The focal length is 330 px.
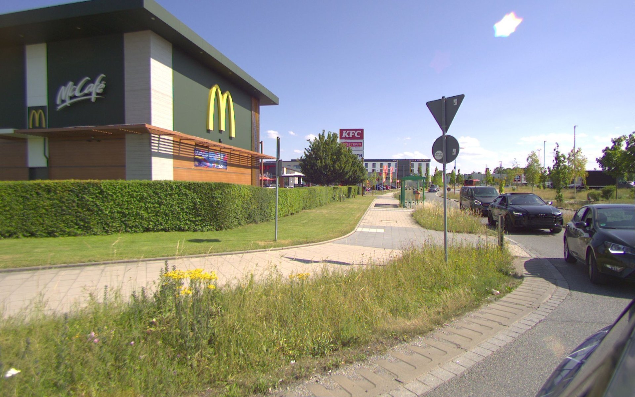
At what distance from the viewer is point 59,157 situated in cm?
1723

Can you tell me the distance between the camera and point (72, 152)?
55.9 ft

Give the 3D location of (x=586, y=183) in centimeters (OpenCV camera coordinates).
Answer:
(4246, -173, 5102)

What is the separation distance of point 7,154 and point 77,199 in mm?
13067

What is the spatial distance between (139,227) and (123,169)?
7.24 m

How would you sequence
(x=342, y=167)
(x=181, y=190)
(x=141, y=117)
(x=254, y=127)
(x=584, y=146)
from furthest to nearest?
1. (x=584, y=146)
2. (x=342, y=167)
3. (x=254, y=127)
4. (x=141, y=117)
5. (x=181, y=190)

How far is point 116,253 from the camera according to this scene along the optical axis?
7.26 m

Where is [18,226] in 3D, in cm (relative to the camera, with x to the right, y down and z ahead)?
(-829, 85, 924)

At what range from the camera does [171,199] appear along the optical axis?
10912 mm

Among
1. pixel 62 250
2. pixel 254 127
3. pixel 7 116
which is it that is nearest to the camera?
pixel 62 250

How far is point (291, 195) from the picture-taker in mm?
17675

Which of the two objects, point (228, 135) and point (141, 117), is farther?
point (228, 135)

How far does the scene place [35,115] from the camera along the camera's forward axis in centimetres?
1750

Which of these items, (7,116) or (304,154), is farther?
(304,154)

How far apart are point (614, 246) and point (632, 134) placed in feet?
117

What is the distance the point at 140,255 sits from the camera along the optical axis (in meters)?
7.09

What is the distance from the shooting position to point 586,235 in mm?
6564

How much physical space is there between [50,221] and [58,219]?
0.20 m

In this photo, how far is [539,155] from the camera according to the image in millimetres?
54686

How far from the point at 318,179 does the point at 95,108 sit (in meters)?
18.6

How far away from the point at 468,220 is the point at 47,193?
15.1 metres

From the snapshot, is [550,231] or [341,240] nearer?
[341,240]

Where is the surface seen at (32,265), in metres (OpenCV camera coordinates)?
(-5.18, 1.26, 6.06)
